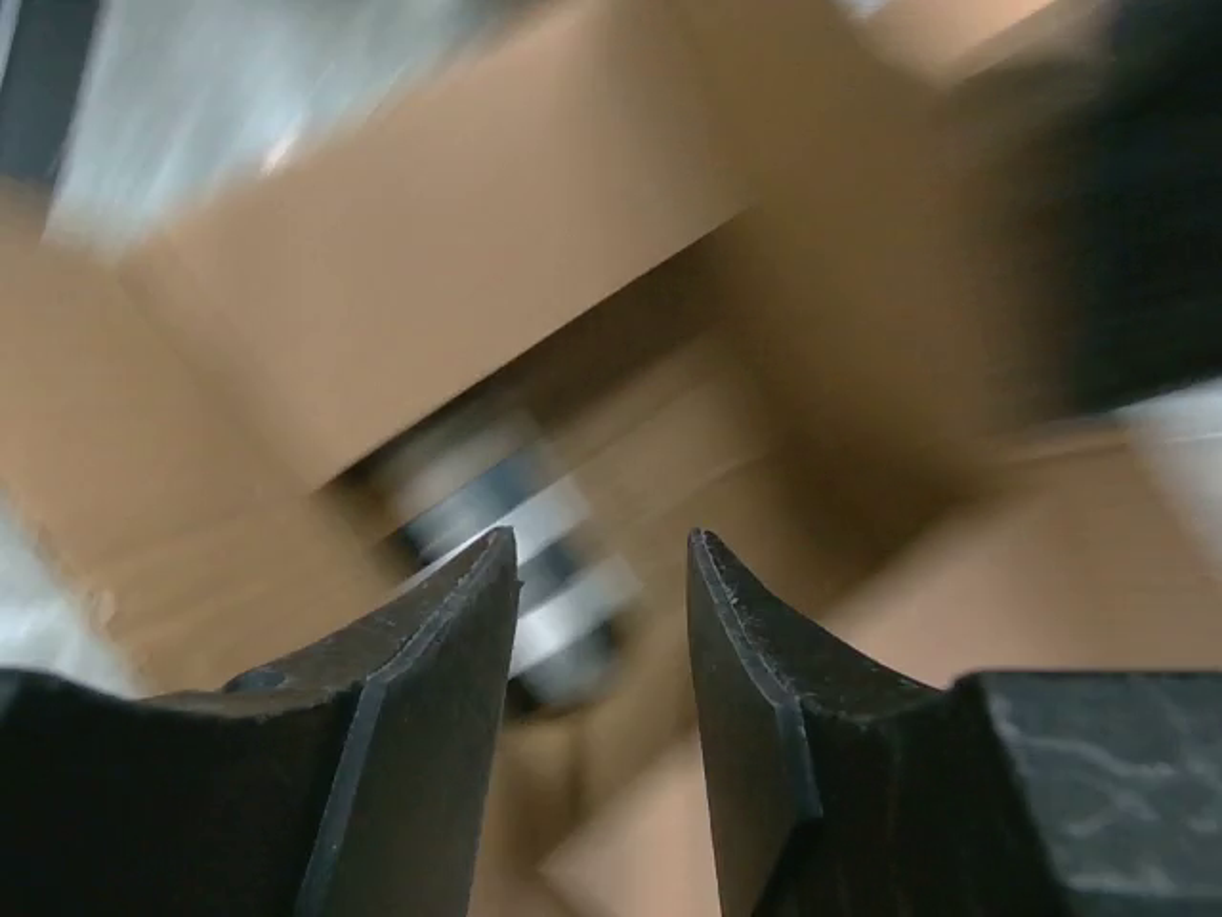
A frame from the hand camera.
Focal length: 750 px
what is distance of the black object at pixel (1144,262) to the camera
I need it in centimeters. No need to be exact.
About 14 centimeters.
